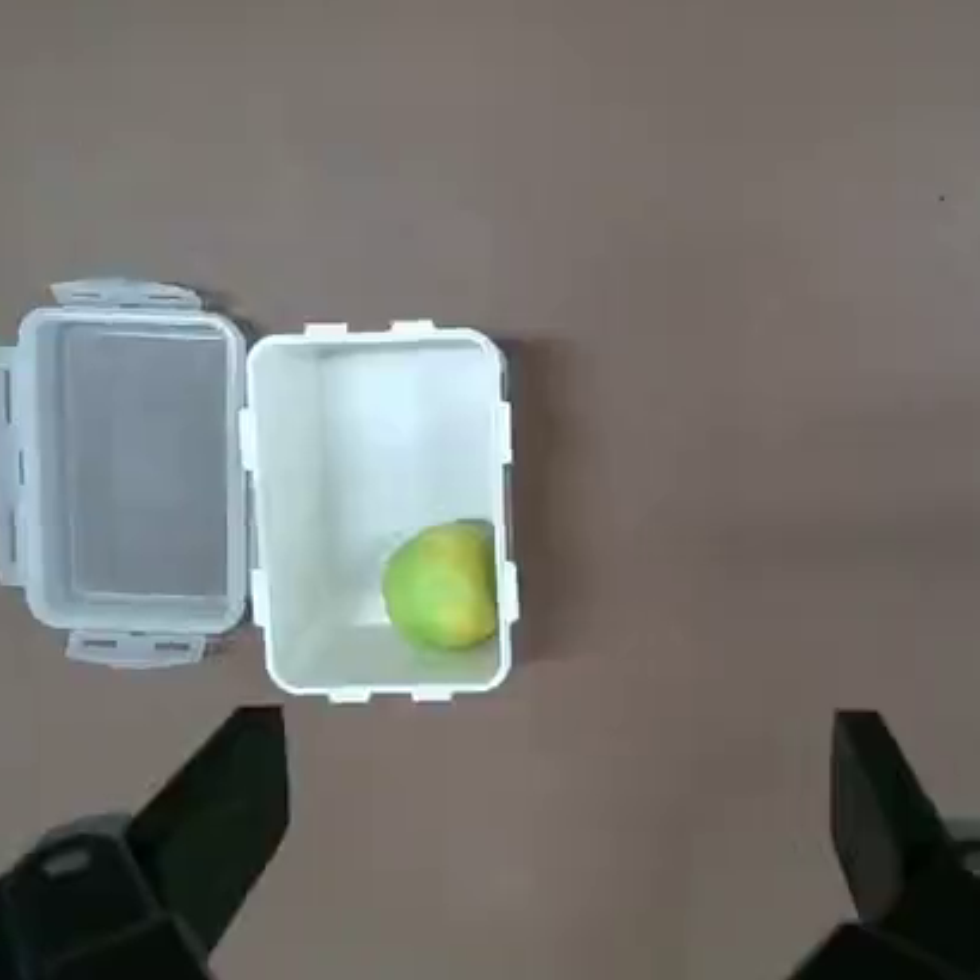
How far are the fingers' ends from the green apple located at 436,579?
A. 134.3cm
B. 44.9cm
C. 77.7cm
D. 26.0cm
B.
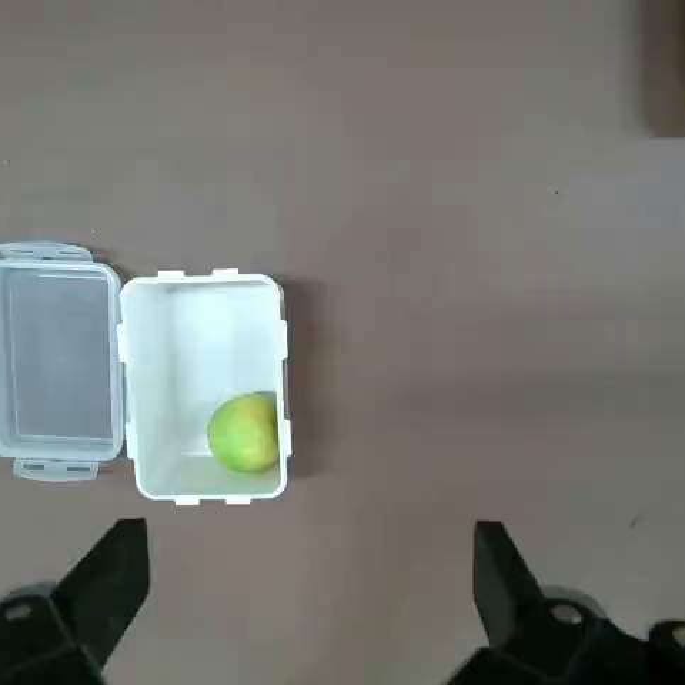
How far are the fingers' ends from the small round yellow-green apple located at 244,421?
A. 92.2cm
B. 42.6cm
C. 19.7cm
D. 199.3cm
B.
